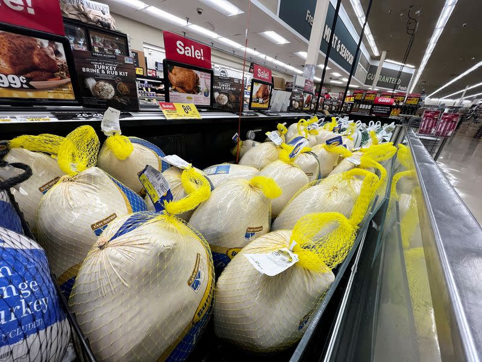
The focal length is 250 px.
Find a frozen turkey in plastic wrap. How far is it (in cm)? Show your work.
Pixel: (80, 218)
Edges: (50, 262), (110, 177)
Span in the image = √((110 − 50)² + (262 − 177)²) = 104 px
True span ≈ 26.2 cm
Distance = focal length × true span ÷ span in the image = 250 × 26.2 ÷ 104 = 63.0 cm
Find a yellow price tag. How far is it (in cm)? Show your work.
Pixel: (179, 110)
Edges: (160, 107), (200, 114)
Span in the image = √((200 − 160)² + (114 − 107)²) = 41 px
True span ≈ 16.8 cm
Distance = focal length × true span ÷ span in the image = 250 × 16.8 ÷ 41 = 102.4 cm
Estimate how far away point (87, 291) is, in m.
0.512
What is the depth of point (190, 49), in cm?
110.2
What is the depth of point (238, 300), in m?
0.599
